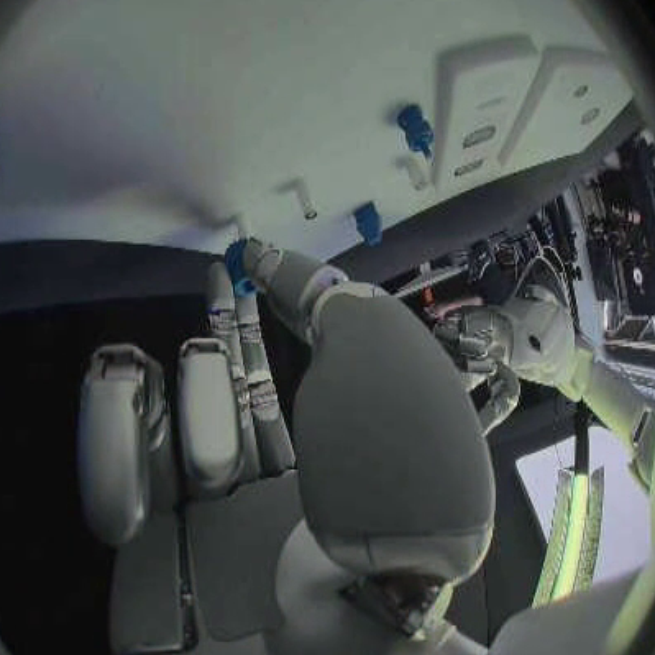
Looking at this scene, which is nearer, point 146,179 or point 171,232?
point 146,179

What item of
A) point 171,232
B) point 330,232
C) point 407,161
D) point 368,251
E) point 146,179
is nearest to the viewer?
point 146,179

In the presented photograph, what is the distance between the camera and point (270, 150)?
0.087 metres

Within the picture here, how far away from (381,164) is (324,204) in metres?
0.046

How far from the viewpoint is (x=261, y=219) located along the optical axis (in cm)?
13.6

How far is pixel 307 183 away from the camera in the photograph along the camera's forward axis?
12.2 centimetres

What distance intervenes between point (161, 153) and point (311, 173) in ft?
0.255

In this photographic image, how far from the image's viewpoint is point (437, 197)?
0.200 meters

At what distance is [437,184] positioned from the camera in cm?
16.7

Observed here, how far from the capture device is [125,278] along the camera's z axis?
4.61 inches

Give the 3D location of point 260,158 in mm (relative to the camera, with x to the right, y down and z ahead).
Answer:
(-29, -64, 89)

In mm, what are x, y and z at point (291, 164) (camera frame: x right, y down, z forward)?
(-17, -67, 102)

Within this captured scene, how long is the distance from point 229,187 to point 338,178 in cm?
6.7

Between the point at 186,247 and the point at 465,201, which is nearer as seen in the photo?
the point at 186,247

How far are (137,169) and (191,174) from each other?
0.024 meters

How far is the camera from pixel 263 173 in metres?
0.099

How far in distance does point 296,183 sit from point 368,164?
0.047 meters

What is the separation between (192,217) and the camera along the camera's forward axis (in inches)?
4.00

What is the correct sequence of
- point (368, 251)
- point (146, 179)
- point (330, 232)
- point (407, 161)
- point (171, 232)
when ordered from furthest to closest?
1. point (368, 251)
2. point (330, 232)
3. point (407, 161)
4. point (171, 232)
5. point (146, 179)

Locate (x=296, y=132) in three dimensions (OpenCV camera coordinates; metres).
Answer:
(-0.012, -0.069, 0.084)

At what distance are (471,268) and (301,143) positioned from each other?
1610 millimetres

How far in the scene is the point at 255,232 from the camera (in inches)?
5.80
